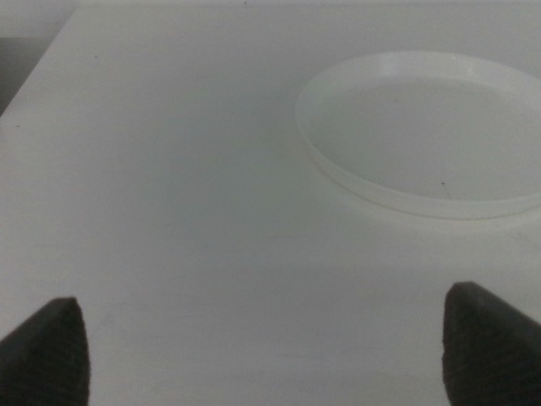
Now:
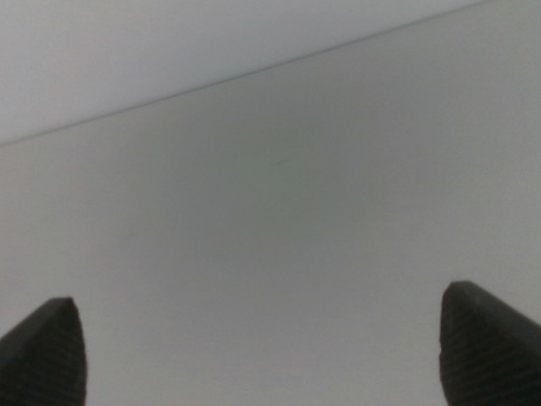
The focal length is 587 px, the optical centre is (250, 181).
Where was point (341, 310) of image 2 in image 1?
[432, 151]
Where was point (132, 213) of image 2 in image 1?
[219, 65]
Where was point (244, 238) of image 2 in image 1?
[333, 92]
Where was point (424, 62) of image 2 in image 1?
[531, 28]
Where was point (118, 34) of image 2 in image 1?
out of view
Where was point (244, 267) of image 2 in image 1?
[329, 109]
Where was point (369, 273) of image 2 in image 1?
[465, 132]
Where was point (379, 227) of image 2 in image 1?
[479, 107]
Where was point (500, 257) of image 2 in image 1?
out of view
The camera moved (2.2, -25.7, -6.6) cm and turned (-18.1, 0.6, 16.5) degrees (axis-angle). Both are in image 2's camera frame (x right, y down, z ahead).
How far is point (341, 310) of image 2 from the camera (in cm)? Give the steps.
Match in image 1: (432, 151)
Lens distortion: small
Without the rotation = (432, 151) rotated by (18.1, -0.6, -16.5) degrees = (395, -97)
Disparity in y = -97 − 310 = -407 px
Pixels from centre = -97 − 181 = -278 px
Depth = (focal length × move down − pixels from centre × move ahead) / disparity = (587 × (-25.7) − (-278) × (-6.6)) / (-407) = (-15085.9 − 1834.8) / (-407) = -16920.7 / (-407) = 41.6 cm
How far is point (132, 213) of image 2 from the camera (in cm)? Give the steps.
Match in image 1: (219, 65)
Lens distortion: small
Without the rotation = (219, 65) rotated by (18.1, -0.6, -16.5) degrees = (144, -128)
Disparity in y = -128 − 213 = -341 px
Pixels from centre = -128 − 181 = -309 px
Depth = (focal length × move down − pixels from centre × move ahead) / disparity = (587 × (-25.7) − (-309) × (-6.6)) / (-341) = (-15085.9 − 2039.4) / (-341) = -17125.3 / (-341) = 50.2 cm
